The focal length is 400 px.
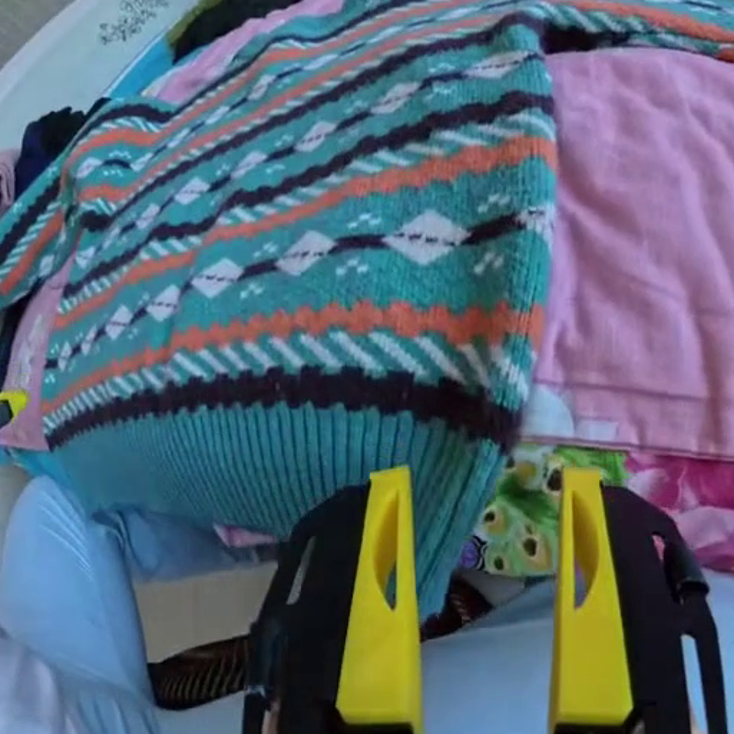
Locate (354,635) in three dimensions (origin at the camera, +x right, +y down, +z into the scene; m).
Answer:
(-0.005, 0.048, 0.064)

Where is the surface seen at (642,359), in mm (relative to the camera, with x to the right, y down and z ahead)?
(97, -7, 124)

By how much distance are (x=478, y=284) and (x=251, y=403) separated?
0.385 feet

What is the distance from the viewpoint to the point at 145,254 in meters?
0.30

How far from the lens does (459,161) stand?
17.6 cm

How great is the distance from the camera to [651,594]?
5.5 cm

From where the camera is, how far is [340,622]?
67 millimetres

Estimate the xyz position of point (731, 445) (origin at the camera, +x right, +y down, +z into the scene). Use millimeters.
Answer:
(127, 21, 101)

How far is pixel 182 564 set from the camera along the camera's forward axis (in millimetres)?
498

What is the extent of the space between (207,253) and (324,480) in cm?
16.4

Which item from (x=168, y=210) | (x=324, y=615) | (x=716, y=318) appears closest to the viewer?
(x=324, y=615)

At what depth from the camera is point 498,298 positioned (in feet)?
0.47

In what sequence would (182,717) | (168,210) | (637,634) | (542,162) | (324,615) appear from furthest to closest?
(168,210) > (182,717) > (542,162) > (324,615) > (637,634)

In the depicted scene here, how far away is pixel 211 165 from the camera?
0.32 metres

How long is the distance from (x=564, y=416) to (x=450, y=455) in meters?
0.04

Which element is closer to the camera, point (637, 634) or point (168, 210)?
point (637, 634)

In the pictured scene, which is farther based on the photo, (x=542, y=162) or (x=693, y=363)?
(x=542, y=162)

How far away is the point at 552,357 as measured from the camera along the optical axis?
141 mm

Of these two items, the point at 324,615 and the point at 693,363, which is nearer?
the point at 324,615

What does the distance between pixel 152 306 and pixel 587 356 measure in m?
0.27

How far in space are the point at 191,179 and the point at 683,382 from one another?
0.37m

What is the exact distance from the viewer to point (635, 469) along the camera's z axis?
0.404 ft

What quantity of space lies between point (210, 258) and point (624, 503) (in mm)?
252
